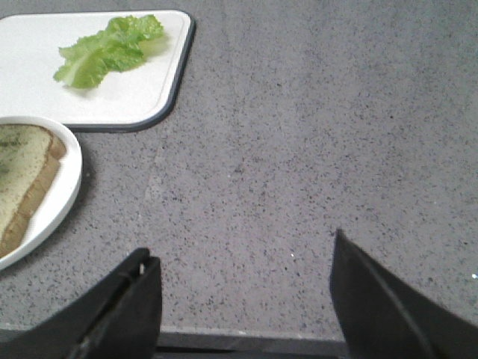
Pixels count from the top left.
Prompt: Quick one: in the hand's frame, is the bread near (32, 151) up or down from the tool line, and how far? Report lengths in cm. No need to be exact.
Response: 3 cm down

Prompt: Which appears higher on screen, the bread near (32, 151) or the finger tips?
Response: the bread near (32, 151)

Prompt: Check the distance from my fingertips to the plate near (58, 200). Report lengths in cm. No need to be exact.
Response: 27 cm

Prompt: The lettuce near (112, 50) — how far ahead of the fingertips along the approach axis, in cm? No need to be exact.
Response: 38 cm

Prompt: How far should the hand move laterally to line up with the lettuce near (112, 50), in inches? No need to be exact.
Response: 6 in to the left

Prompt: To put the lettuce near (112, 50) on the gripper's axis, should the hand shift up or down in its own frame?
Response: up

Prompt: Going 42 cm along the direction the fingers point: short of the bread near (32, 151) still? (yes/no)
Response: no

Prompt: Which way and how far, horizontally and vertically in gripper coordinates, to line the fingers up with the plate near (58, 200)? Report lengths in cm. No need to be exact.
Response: 16 cm to the left; 7 cm down

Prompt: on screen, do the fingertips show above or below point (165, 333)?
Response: above

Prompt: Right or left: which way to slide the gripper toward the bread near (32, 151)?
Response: left

